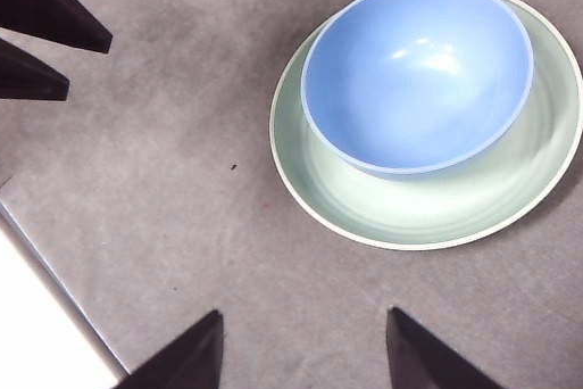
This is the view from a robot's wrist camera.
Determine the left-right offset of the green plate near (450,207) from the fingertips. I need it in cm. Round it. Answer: 9 centimetres to the right
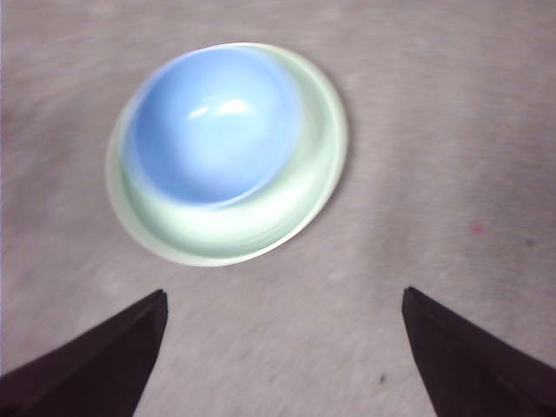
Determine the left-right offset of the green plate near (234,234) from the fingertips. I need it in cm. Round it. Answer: 4 centimetres to the left
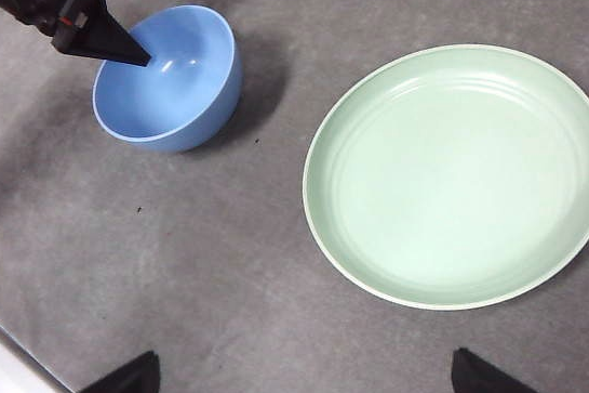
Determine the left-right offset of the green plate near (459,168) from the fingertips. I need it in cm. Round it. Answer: 11 centimetres to the right
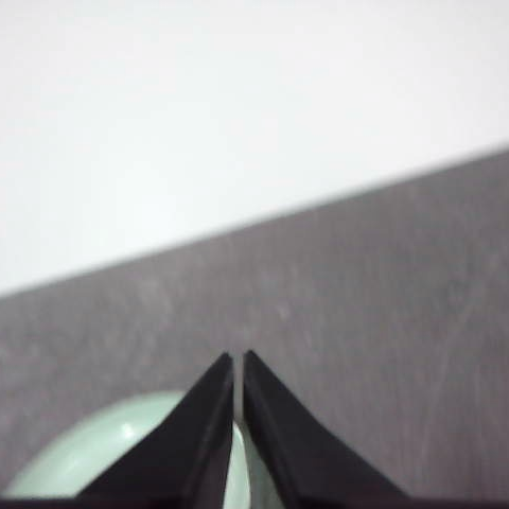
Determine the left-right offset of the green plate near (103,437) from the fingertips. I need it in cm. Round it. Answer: 11 centimetres to the left
